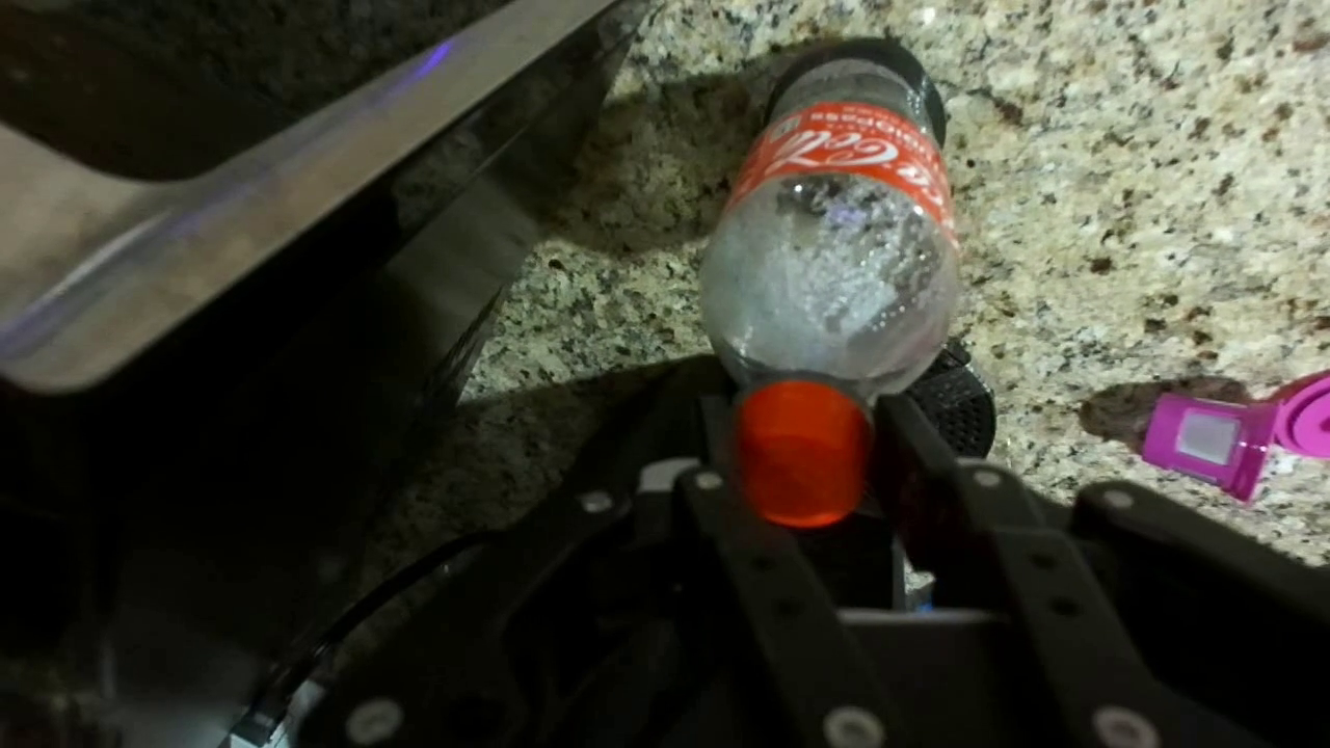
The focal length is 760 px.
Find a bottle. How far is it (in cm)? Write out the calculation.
Position in the image: (828, 261)
Edge pixels: (729, 200), (953, 229)
Size in pixels = sqrt((953 - 729)^2 + (229 - 200)^2) = 226 px
Actual size: about 6.0 cm
Depth = focal length * actual size / size in pixels = 760 * 6.0 / 226 = 20.2 cm
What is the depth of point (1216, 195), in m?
0.319
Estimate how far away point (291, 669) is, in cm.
42.4
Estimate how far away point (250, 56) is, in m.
0.393
